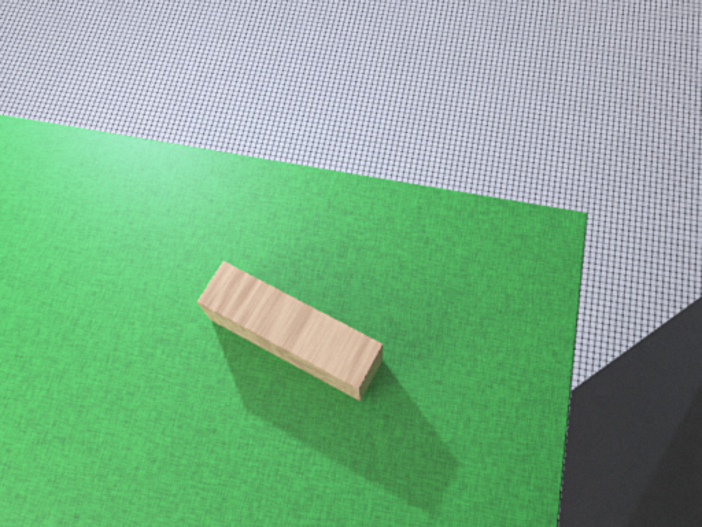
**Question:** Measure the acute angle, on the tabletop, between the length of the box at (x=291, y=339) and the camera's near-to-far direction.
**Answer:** 56°

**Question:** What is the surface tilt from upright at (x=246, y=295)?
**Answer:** 90°

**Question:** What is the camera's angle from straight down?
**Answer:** 21°

